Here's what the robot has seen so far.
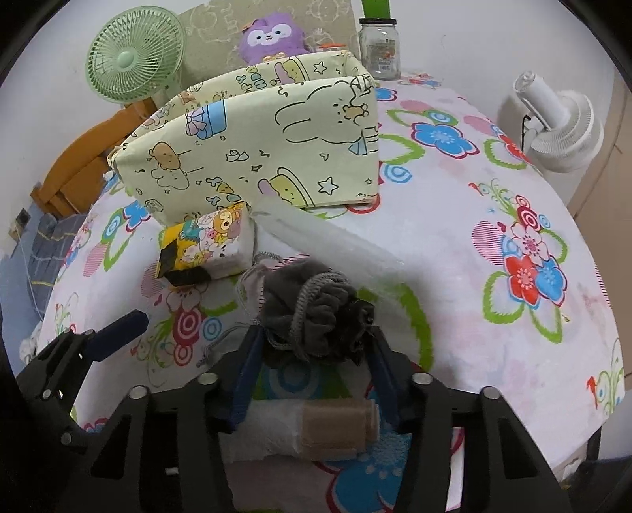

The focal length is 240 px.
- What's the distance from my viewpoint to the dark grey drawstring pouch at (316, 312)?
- about 104 millimeters
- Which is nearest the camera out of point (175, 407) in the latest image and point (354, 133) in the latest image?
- point (175, 407) in the latest image
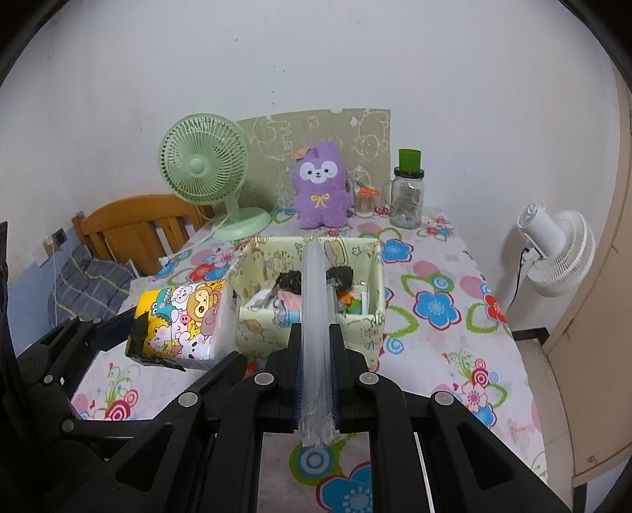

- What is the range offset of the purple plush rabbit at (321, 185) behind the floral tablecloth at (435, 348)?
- about 258 millimeters
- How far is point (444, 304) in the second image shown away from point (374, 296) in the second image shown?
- about 164 millimeters
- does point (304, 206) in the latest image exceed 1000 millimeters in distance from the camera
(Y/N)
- N
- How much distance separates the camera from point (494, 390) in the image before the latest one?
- about 61 millimeters
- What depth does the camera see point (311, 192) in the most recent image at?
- about 553 millimeters
